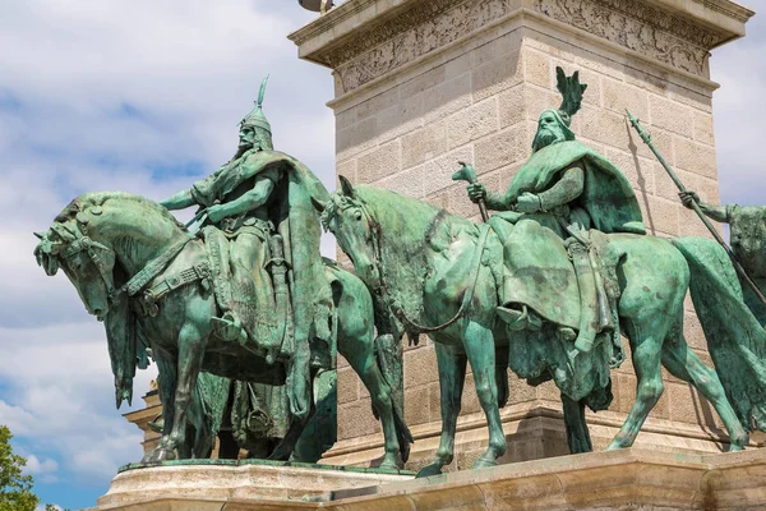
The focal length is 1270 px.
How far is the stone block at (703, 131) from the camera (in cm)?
1358.6
